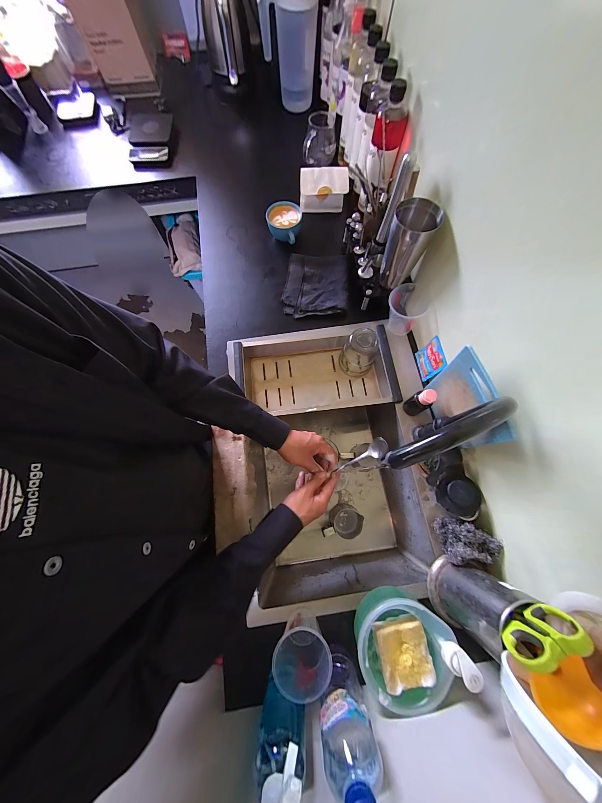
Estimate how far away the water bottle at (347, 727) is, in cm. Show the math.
Opposite edges: (341, 651), (357, 802)
Real span: about 19.7 cm
Span in pixels = sqrt((357 - 341)^2 + (802 - 651)^2) = 152 px
Focal length: about 250 px
Depth = focal length * real span / span in pixels = 250 * 19.7 / 152 = 32.4 cm
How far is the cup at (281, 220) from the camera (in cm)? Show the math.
Opposite edges: (283, 201), (283, 242)
Real span: about 11.7 cm
Span in pixels = 242 - 201 = 41 px
Depth = focal length * real span / span in pixels = 250 * 11.7 / 41 = 71.3 cm
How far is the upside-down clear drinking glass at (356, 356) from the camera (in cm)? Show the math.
Opposite edges: (371, 329), (349, 377)
Real span: about 13.0 cm
Span in pixels = sqrt((371 - 349)^2 + (377 - 329)^2) = 53 px
Depth = focal length * real span / span in pixels = 250 * 13.0 / 53 = 61.3 cm
